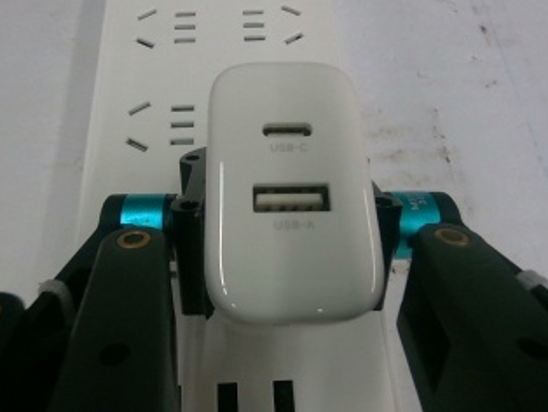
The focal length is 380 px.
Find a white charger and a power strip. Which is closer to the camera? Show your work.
White charger: pixel (294, 250), depth ≈ 7.0 cm
Power strip: pixel (255, 369), depth ≈ 9.5 cm
Depths: 7.0 < 9.5
Closer: white charger
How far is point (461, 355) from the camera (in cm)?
5.7
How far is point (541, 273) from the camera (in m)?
0.13
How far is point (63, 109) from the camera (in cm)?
16.0
